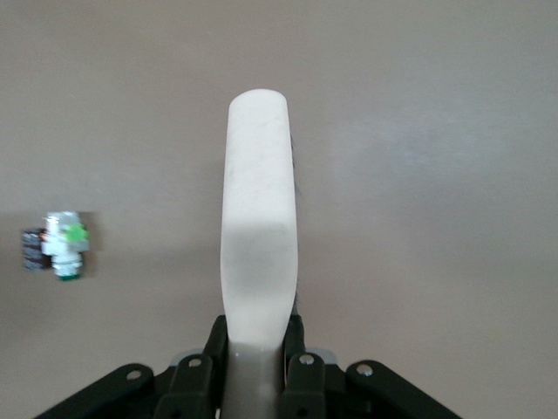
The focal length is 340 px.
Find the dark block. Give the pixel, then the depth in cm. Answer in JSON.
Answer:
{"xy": [34, 249], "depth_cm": 40.2}

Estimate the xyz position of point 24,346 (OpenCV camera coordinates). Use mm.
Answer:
(-339, 179, 442)

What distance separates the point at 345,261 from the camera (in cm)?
36.6

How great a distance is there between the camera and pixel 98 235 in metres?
0.413

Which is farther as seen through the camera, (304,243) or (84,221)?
(84,221)

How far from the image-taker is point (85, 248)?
41.4 centimetres

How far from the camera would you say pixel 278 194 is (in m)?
0.145

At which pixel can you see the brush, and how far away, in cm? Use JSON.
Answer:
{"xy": [259, 219], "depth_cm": 13.9}

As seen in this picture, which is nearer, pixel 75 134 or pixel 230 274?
pixel 230 274

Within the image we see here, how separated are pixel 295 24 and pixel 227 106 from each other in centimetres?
11.3

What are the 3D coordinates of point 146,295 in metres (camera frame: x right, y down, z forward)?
(-0.164, 0.103, 0.408)

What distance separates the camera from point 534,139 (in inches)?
12.86

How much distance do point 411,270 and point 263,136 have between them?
0.263 m

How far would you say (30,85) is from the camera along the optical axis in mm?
415

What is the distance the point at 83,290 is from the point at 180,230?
15.5 centimetres

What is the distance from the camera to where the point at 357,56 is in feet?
1.144

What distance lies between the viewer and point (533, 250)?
1.095 feet

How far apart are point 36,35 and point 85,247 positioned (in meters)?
0.266

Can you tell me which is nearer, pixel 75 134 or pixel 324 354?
pixel 324 354
